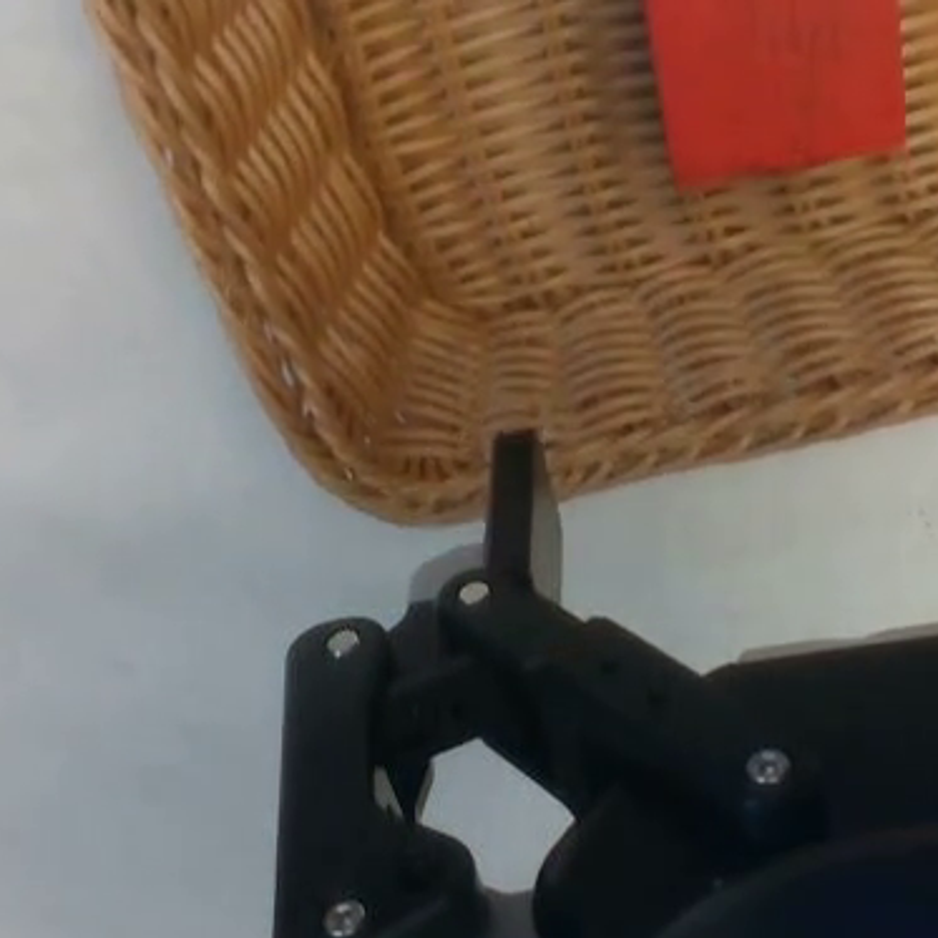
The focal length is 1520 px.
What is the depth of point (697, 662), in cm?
47.9
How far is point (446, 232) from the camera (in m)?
0.38
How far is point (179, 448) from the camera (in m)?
0.43
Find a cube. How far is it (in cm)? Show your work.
Location: (780, 81)
Opposite edges: (660, 94), (904, 94)
Size in the image = 904 - 660 = 244 px
Physical size: about 4.9 cm
Depth = focal length * physical size / size in the image = 1520 * 4.9 / 244 = 30.5 cm
